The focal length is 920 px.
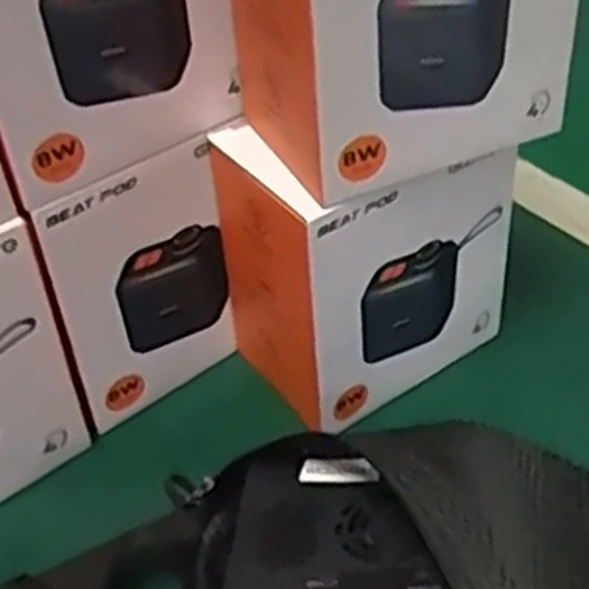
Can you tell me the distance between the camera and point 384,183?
0.993ft

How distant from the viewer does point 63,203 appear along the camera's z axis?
31.2cm

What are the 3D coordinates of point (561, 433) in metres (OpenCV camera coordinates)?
(0.116, 0.061, 0.396)

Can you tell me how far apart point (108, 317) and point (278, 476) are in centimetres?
9.6

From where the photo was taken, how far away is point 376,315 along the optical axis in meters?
0.345

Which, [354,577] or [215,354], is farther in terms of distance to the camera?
[215,354]

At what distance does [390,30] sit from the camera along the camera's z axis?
0.264 m

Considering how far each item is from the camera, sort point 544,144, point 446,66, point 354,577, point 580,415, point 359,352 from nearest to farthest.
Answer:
point 354,577 → point 446,66 → point 359,352 → point 580,415 → point 544,144

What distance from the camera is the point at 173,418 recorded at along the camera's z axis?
40.1cm

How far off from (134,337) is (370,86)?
0.147 meters

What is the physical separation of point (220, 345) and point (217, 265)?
0.042 meters

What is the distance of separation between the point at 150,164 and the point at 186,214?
2.9cm

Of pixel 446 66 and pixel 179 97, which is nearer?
pixel 446 66

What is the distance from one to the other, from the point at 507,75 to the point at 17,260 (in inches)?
6.62

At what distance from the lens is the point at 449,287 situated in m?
0.363

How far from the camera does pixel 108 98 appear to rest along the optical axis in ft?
0.993

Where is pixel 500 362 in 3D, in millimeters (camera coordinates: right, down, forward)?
(90, 30, 399)

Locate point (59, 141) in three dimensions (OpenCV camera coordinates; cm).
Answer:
(-7.2, -4.8, 29.8)

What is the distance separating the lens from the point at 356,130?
0.926 ft

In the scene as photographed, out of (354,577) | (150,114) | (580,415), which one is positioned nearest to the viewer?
(354,577)

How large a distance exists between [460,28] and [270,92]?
0.070 metres

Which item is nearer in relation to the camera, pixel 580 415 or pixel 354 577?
pixel 354 577

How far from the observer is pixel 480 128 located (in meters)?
0.306
